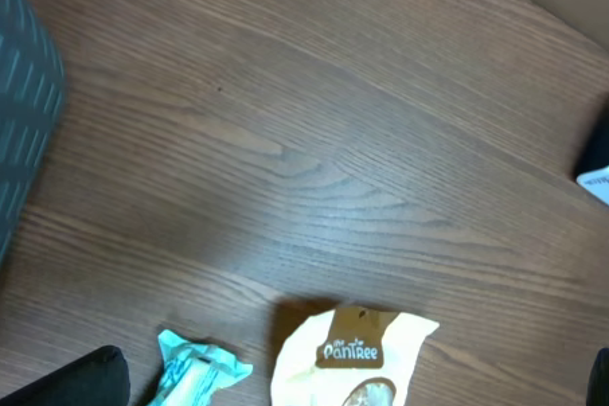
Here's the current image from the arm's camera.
Along the gripper's forward direction, how far do the fingertips have left to the teal packet? around 18.9 cm
Please say if the teal packet is on the left or right of the tool. left
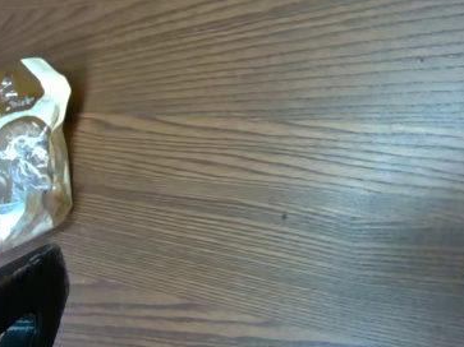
Along the gripper's forward direction, how far do the fingertips have left to the snack pouch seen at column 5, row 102? around 32.2 cm
Please say if the snack pouch is on the left or right of the tool. left
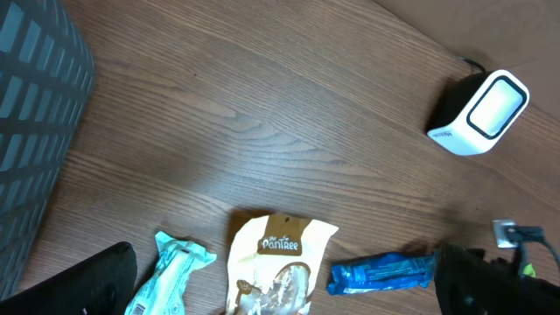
Along the gripper's forward direction, how far do the fingertips have left to the blue packet seen at column 394, row 271? around 25.1 cm
Please say if the green packet seen at column 185, row 257 is on the left or right of the tool. left
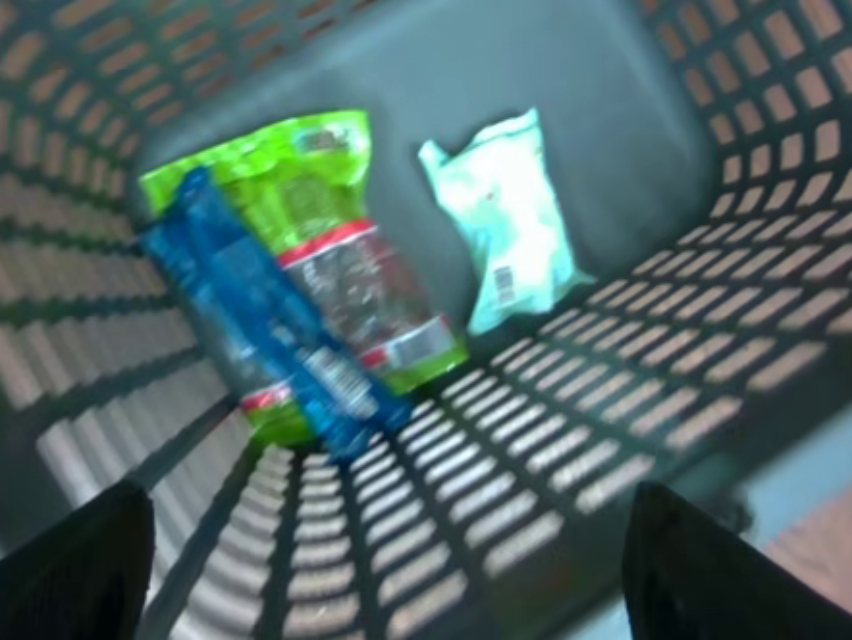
Along the gripper's forward direction, how far do the fingertips have left to the green packet seen at column 290, row 170? around 30.4 cm
Please say if the green packet seen at column 290, row 170 is on the left or right of the tool. left
